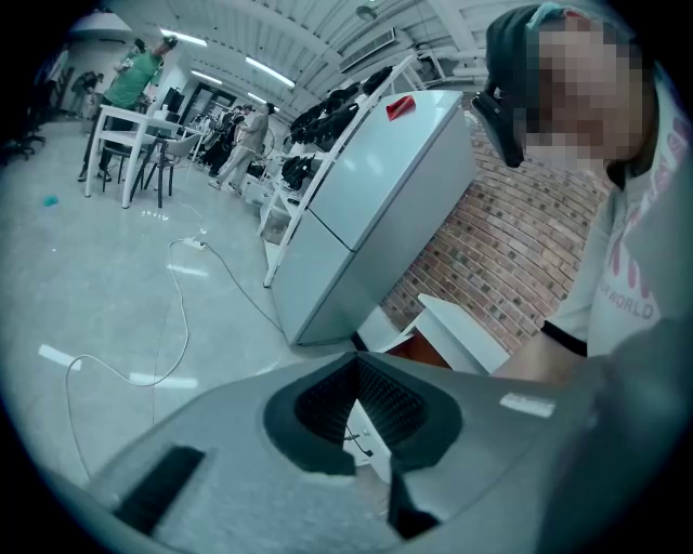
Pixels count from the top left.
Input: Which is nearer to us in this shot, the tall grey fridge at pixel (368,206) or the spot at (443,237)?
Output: The tall grey fridge at pixel (368,206).
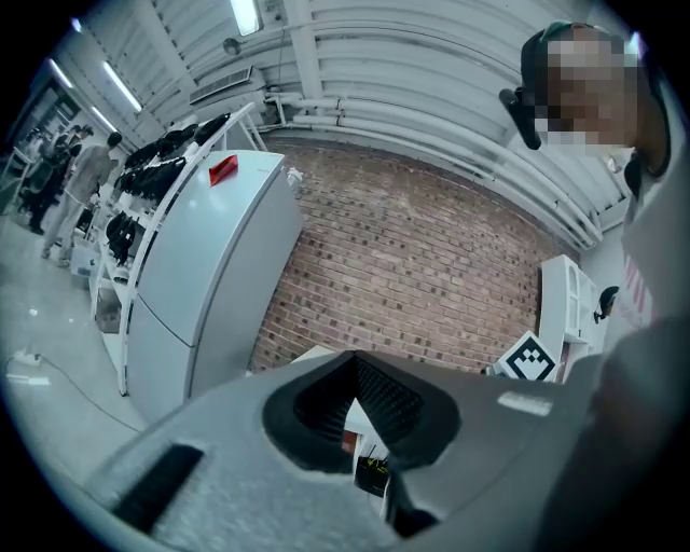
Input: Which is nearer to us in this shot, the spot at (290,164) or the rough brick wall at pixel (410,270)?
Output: The rough brick wall at pixel (410,270).
